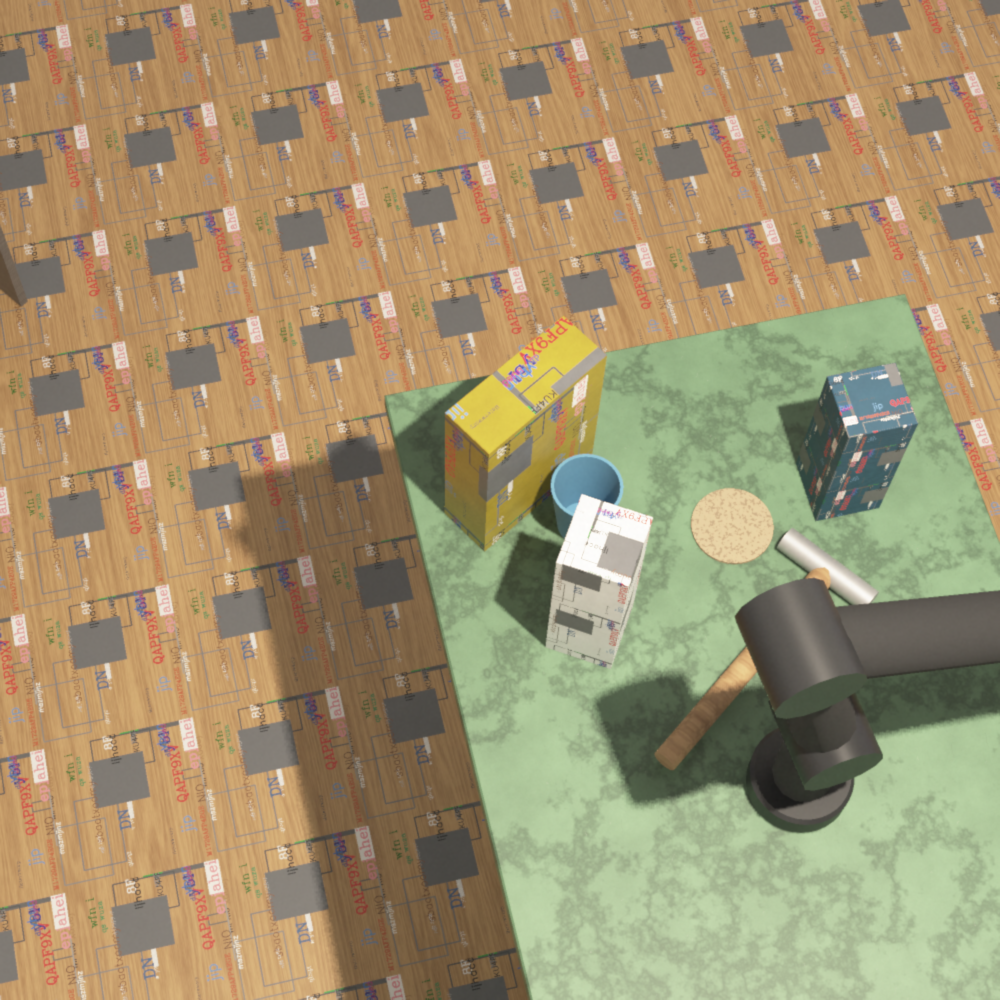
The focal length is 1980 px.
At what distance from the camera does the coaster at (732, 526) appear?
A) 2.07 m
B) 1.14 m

A

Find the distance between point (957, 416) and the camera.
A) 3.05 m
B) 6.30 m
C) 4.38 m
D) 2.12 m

A

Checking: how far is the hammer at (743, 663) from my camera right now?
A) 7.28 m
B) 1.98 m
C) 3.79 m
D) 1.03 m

B

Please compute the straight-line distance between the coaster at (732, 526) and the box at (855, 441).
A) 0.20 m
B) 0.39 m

A

